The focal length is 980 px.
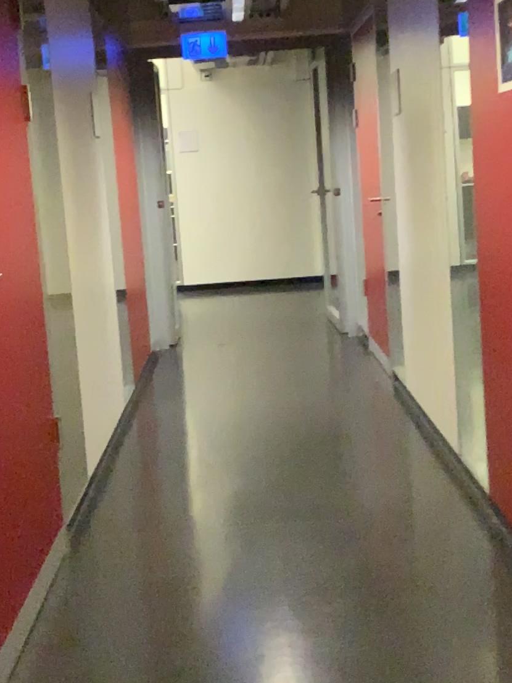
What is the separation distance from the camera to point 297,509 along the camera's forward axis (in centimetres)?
374

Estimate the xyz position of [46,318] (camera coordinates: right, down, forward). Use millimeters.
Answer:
(-735, -79, 3422)

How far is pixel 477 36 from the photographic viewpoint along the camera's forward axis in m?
3.09

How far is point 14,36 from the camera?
3.11 m

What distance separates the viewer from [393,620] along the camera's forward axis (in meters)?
2.81

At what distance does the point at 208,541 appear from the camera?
11.4 ft

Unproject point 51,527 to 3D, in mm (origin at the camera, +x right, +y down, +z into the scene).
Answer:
(-704, 636, 3403)

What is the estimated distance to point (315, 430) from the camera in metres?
4.78

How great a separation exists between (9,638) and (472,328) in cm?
200

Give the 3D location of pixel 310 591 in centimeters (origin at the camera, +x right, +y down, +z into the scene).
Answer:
(16, 75, 303)

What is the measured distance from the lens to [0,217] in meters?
2.74

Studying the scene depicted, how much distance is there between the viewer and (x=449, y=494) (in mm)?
3775

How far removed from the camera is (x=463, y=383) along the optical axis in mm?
3952
